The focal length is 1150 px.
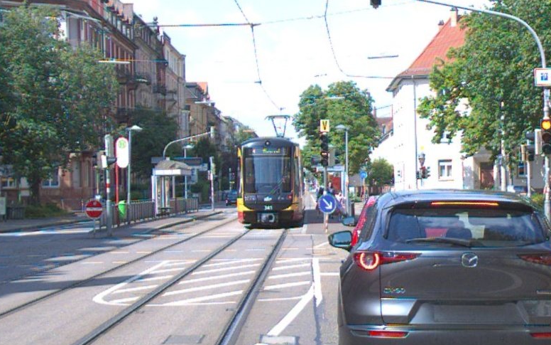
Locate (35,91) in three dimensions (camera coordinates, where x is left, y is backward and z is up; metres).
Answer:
(13.98, -69.67, 4.54)

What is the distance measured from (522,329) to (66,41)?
7202 cm

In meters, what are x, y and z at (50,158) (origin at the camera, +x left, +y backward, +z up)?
(14.52, -76.88, 0.87)

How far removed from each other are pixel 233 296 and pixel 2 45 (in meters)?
58.0

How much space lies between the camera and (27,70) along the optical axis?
214 feet

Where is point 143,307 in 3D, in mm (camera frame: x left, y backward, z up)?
(1756, -15697, -1728)

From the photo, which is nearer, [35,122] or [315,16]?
[315,16]

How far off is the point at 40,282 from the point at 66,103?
51415mm

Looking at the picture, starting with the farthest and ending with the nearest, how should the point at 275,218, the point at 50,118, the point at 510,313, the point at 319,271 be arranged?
1. the point at 50,118
2. the point at 275,218
3. the point at 319,271
4. the point at 510,313

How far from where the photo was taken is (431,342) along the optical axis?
7.49 m

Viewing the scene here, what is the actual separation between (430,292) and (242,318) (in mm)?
6333

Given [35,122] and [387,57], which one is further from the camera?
[35,122]

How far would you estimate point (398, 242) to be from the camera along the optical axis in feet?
24.9

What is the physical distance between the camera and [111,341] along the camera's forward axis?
39.9 ft

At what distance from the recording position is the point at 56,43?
75984 millimetres

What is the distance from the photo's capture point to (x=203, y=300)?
16268mm

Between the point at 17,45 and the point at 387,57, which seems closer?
the point at 387,57

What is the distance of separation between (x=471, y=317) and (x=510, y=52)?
40.4 m

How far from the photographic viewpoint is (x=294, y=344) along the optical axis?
38.0 ft

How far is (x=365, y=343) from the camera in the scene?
768 centimetres

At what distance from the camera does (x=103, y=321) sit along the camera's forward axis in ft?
45.6

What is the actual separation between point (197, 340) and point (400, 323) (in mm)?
4571

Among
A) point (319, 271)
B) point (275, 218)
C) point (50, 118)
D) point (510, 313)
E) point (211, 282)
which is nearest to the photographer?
point (510, 313)
